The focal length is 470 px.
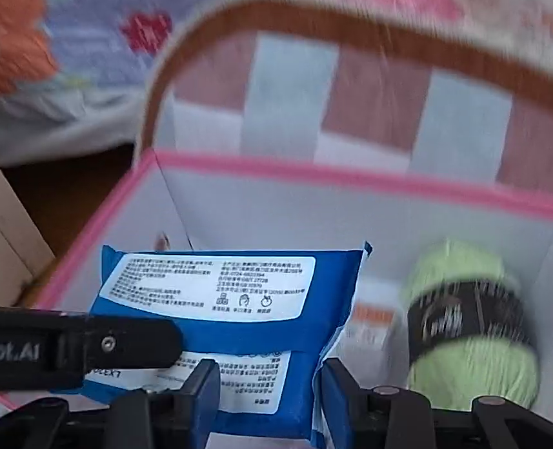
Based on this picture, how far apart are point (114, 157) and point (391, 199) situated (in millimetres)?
340

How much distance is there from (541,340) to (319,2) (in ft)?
0.91

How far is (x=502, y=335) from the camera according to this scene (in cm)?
23.3

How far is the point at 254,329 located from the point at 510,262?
205 mm

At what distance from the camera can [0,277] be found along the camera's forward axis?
1.251ft

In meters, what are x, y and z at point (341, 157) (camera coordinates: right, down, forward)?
(0.048, -0.050, 0.356)

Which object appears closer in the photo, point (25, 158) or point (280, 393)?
point (280, 393)

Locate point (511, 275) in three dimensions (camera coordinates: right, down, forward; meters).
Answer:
(0.149, 0.030, 0.279)

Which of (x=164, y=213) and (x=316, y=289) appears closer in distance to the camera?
(x=316, y=289)

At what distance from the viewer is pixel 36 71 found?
377 millimetres

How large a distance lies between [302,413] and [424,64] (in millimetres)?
275

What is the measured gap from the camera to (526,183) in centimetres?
30.9

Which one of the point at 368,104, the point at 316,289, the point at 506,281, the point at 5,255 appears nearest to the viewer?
the point at 316,289

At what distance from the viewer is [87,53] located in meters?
0.38

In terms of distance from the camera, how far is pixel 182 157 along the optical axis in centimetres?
32.9

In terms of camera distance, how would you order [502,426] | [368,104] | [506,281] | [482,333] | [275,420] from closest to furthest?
[502,426] < [275,420] < [482,333] < [506,281] < [368,104]

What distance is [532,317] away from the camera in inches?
10.55

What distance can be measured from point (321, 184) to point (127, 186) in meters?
0.13

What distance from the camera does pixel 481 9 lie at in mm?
277

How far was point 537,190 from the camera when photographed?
30.5 cm

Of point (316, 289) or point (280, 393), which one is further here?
point (316, 289)

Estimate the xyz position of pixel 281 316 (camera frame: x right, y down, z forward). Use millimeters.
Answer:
(1, 30, 153)

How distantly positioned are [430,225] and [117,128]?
0.30m
